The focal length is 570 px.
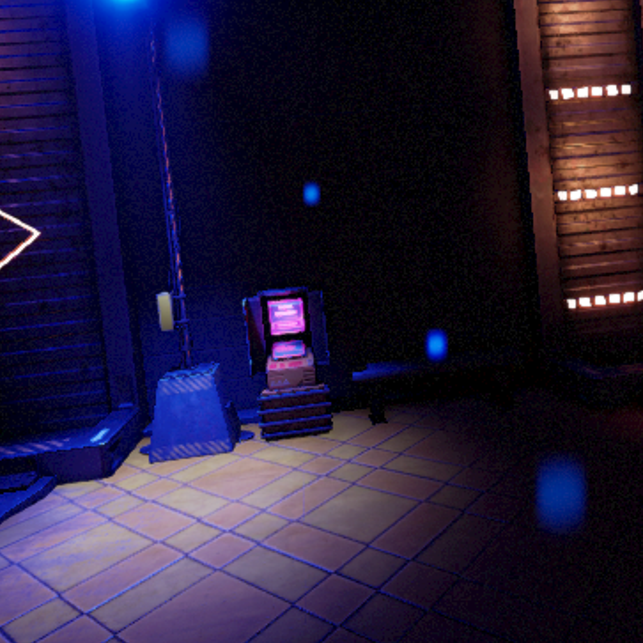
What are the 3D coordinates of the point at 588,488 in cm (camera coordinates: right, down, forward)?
(259, 157, 547)

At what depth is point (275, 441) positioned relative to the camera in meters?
7.88

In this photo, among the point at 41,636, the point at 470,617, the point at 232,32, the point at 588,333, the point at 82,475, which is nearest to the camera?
the point at 470,617

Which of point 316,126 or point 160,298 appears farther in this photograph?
point 316,126

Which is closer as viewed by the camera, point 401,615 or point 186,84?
point 401,615

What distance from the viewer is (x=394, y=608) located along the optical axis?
420cm

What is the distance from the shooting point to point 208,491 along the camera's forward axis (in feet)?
21.6

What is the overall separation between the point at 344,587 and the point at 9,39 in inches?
334

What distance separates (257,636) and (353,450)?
322 cm

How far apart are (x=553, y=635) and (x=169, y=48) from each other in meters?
8.59

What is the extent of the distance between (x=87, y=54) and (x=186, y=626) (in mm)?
7388

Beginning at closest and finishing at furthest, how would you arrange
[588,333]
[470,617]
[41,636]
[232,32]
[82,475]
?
[470,617] < [41,636] < [82,475] < [232,32] < [588,333]

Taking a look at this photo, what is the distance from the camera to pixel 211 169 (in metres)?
8.68

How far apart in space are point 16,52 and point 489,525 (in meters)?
8.74

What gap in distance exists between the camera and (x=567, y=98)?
852cm

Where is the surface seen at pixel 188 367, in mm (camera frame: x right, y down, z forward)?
(-1771, 568, 8022)

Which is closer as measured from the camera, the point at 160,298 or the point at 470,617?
the point at 470,617

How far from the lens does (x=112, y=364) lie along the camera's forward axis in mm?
8648

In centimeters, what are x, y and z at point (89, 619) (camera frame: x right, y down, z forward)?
(-168, 215, 462)

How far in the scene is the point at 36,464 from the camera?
7256 millimetres

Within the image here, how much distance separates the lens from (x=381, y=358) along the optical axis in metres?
9.20

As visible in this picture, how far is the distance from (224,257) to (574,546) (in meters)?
6.21

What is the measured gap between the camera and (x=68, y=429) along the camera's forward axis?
8.96 m
